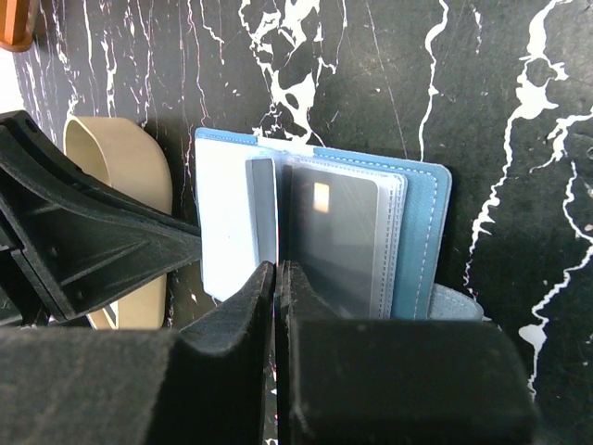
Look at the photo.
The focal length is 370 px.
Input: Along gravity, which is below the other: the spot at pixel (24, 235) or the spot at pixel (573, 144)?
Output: the spot at pixel (573, 144)
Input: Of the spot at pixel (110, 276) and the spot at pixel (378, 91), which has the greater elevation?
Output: the spot at pixel (110, 276)
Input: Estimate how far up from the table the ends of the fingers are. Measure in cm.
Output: 2.7 cm
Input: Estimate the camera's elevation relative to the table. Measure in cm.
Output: 11.9 cm
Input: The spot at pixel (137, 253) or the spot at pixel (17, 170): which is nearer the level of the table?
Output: the spot at pixel (137, 253)
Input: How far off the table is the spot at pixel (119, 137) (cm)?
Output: 2.9 cm
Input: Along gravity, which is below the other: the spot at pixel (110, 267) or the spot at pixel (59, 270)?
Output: the spot at pixel (110, 267)
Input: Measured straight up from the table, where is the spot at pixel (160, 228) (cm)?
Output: 3.4 cm
